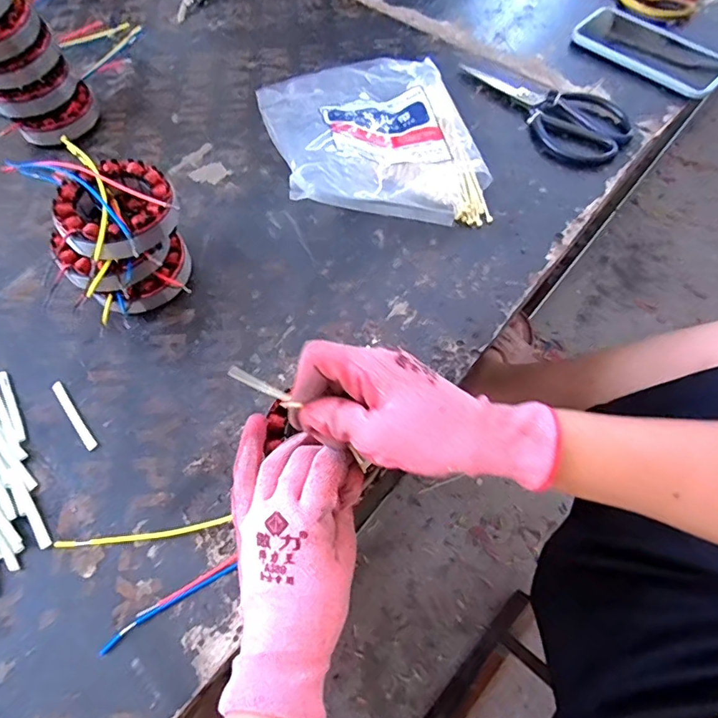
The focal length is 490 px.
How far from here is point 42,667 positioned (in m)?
0.308

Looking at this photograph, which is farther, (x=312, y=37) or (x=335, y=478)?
(x=312, y=37)

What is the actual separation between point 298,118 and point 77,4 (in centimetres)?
40.9

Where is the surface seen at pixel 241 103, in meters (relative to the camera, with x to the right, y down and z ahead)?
(-0.134, -0.293, 0.548)

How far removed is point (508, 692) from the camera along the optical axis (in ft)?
2.569

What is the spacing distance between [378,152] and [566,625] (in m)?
0.465

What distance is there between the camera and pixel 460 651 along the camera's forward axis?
814 millimetres

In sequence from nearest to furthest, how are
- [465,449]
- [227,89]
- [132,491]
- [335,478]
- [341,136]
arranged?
[465,449] < [335,478] < [132,491] < [341,136] < [227,89]

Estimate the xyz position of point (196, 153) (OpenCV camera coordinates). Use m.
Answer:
(-0.174, -0.221, 0.513)

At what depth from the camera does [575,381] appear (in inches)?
23.14

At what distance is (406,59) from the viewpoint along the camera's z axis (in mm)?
568

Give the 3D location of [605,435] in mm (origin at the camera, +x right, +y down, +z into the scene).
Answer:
(135, 42, 280)

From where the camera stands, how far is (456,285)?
1.447 ft

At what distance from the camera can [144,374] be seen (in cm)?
39.7

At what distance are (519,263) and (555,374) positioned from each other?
22.2 centimetres

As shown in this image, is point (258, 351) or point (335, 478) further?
point (258, 351)

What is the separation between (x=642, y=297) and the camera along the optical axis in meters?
1.076

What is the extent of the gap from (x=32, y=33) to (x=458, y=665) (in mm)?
981

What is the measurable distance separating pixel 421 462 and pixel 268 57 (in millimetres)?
545

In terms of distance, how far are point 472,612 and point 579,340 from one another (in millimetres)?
566

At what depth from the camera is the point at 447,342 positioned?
0.414 m

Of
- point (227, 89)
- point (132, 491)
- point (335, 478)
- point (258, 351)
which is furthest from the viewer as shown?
point (227, 89)

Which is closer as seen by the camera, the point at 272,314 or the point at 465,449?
the point at 465,449
